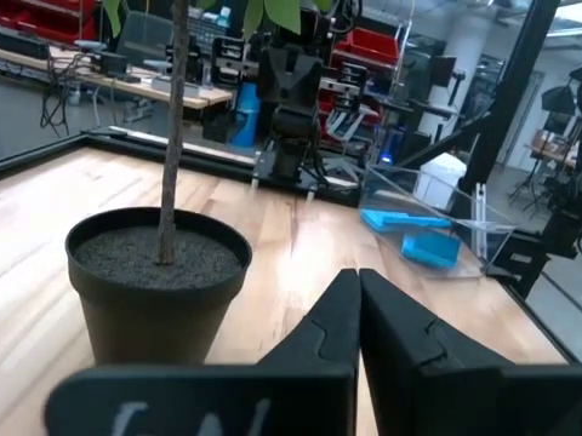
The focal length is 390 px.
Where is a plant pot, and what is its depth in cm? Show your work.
Position in the image: (153, 315)
Edges: (73, 285), (241, 285)
Apparent size = 241 - 73 = 168 px
Actual size ≈ 10.0 cm
Depth = focal length × actual size / apparent size = 390 × 10.0 / 168 = 23.2 cm
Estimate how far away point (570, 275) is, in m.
3.22
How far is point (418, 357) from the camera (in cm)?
6.1
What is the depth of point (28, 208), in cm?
46.0
